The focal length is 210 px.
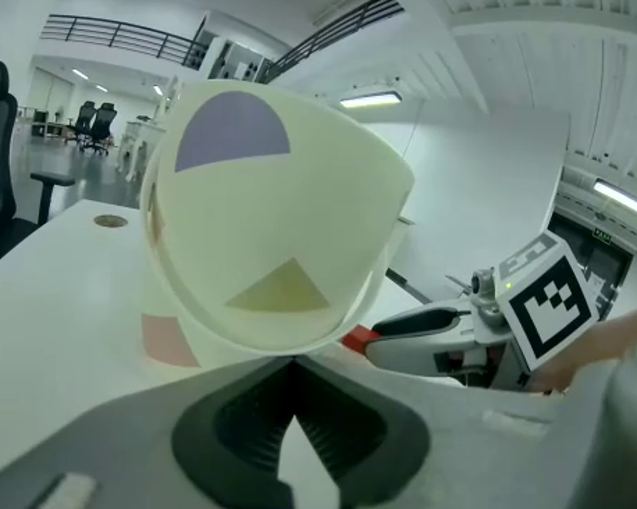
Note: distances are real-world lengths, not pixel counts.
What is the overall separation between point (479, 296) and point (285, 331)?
0.600 ft

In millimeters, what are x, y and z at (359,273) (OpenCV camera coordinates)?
(20, 9, 103)

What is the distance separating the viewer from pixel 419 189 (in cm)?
260.2

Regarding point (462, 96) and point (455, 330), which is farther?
point (462, 96)

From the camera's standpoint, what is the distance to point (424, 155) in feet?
8.363

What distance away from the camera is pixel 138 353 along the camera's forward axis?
12.1 cm

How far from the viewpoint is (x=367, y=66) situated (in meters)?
2.129

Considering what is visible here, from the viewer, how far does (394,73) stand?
83.91 inches

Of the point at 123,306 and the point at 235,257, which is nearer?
the point at 235,257

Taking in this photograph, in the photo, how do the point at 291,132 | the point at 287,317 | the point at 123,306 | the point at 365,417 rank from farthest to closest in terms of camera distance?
1. the point at 123,306
2. the point at 287,317
3. the point at 291,132
4. the point at 365,417

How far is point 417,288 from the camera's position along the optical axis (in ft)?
8.358

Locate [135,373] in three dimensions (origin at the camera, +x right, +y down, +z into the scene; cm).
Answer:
(-13.1, 9.0, 10.8)

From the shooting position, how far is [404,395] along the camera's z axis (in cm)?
5.1

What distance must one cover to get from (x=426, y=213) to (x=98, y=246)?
9.521 ft

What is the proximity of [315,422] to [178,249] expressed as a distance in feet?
0.304

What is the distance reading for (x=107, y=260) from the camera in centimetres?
18.0

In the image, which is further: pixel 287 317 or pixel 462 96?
pixel 462 96

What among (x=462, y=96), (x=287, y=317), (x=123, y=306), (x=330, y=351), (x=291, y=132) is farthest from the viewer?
(x=462, y=96)

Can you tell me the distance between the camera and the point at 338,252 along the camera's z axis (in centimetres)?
9.1

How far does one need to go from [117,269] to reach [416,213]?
2917 millimetres

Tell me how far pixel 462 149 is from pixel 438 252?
129.5 cm

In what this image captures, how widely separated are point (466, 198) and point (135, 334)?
286.4 centimetres

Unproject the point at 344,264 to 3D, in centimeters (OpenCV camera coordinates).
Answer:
(1.2, 0.5, 9.5)
